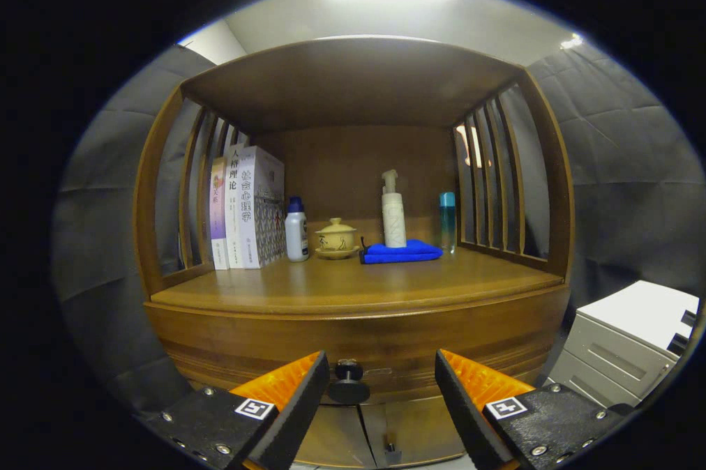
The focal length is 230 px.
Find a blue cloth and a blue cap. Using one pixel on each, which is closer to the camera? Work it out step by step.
Blue cloth: at (419, 251), depth ≈ 38.0 cm
Blue cap: at (447, 197), depth ≈ 43.9 cm
Comparison: 38.0 < 43.9
Closer: blue cloth
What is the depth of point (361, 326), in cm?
19.3
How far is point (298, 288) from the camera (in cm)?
25.4
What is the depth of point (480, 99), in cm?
30.9
